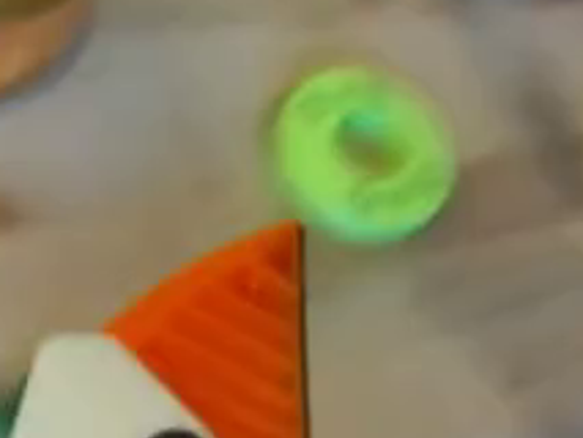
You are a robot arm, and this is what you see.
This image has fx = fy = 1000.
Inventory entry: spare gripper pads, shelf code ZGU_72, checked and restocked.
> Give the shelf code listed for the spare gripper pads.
ZGU_72
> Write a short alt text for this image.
A ridged orange gripper finger points up toward a bright green ring on a blurry, pale surface.
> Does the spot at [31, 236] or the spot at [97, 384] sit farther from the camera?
The spot at [31, 236]
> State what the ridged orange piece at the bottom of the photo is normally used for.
It looks like a gripper finger, which is used for grasping and holding objects.
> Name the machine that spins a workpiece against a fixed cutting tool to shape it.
A lathe
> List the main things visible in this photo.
Green ring, ridged orange fingertip, white plastic part, blurry surface
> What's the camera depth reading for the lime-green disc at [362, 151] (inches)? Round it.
19 in
